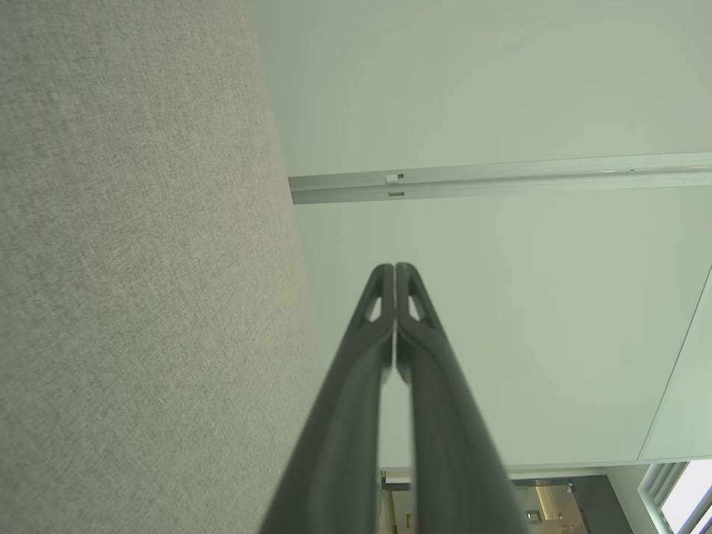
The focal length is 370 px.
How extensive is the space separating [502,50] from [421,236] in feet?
1.232

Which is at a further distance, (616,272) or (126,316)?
(616,272)

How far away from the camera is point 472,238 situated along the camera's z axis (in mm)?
765

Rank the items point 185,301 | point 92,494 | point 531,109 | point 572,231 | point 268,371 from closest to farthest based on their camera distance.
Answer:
point 92,494
point 185,301
point 268,371
point 531,109
point 572,231

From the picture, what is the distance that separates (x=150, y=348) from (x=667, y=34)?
821 mm

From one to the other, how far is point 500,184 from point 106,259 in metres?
0.685

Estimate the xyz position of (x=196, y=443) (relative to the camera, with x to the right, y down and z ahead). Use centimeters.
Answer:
(-10.0, 11.1, 23.6)

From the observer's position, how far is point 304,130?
27.73 inches

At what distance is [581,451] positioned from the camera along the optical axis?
1.041 meters

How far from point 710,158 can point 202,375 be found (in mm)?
871

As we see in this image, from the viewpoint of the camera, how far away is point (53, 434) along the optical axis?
0.494ft

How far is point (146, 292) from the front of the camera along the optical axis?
7.81 inches

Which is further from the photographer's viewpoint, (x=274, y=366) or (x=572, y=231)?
(x=572, y=231)

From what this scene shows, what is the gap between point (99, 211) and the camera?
0.171m

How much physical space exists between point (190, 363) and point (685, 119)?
0.836 meters

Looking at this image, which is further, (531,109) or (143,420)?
(531,109)

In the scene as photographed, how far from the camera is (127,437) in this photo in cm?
18.5

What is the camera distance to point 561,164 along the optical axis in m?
0.657

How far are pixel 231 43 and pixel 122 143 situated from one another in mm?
158

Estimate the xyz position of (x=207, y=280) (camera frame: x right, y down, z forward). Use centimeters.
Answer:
(-9.9, 0.9, 25.0)

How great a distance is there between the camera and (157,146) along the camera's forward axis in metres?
0.207

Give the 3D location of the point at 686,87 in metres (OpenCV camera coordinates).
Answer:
(0.569, -0.310, 0.553)

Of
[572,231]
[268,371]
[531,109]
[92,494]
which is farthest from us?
[572,231]
